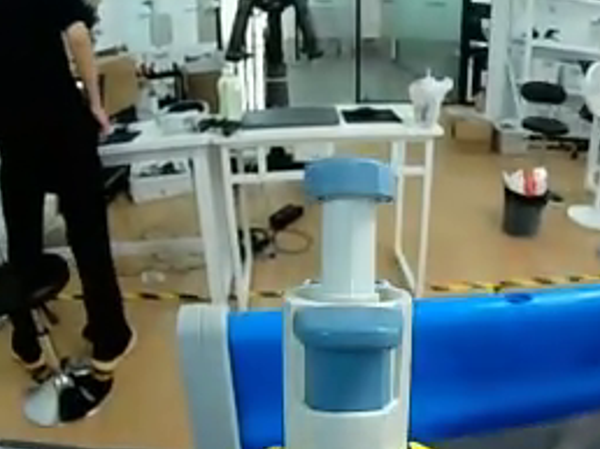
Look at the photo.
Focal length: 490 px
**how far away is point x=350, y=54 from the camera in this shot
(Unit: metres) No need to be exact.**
5.50 m from the camera.

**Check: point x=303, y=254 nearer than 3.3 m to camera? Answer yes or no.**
yes

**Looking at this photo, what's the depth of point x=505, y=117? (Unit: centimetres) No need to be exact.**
Close to 441 cm.

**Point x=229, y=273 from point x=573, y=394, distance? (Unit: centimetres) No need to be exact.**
Approximately 189 cm.

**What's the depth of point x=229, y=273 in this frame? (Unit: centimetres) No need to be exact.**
Depth: 204 cm.

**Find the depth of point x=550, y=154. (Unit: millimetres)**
About 3941 mm.

